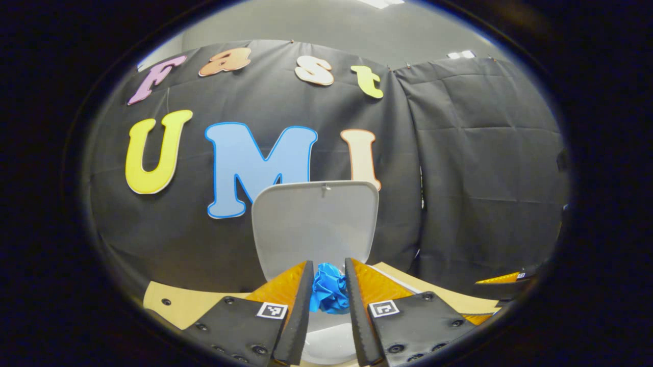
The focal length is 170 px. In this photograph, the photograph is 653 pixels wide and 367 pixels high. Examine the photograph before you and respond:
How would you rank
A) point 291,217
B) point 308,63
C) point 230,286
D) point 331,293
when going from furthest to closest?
point 308,63, point 230,286, point 291,217, point 331,293

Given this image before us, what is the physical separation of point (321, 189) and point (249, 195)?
0.994 feet

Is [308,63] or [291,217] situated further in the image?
[308,63]

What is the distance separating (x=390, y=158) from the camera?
0.679m

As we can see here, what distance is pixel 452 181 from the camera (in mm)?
564

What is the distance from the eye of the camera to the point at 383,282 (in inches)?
3.28

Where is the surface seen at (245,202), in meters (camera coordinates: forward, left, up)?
(0.419, 0.231, -0.055)

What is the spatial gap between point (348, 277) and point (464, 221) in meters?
0.714

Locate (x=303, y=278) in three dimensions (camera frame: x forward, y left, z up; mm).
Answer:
(96, 16, -74)

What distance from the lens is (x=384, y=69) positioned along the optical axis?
31.05 inches

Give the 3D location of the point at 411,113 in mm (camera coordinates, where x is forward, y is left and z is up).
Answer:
(736, -472, 451)

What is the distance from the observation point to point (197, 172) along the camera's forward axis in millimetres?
355

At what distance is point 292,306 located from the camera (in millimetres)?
61

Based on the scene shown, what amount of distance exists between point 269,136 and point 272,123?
0.055 metres

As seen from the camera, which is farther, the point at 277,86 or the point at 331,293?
the point at 277,86

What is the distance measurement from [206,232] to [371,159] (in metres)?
0.655

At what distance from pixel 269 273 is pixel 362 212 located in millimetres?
177

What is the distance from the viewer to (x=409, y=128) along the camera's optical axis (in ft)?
2.342

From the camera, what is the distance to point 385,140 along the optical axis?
2.249ft

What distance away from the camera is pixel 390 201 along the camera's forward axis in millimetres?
650

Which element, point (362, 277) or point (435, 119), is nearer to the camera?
point (362, 277)

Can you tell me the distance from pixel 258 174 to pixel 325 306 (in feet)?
1.377

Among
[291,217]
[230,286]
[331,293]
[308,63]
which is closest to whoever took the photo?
[331,293]
